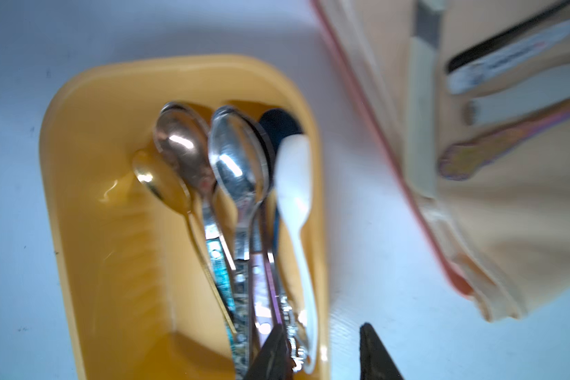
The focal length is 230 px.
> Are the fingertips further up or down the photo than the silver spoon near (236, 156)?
Down.
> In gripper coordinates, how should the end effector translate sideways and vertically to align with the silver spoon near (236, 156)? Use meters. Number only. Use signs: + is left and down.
(0.052, -0.049)
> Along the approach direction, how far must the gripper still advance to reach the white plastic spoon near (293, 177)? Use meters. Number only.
0.069
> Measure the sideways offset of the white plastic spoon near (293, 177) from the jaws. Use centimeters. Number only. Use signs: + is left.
1.6
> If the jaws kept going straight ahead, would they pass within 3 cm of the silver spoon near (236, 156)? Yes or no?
No.
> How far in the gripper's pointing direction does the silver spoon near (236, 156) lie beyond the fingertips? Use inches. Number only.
3.1
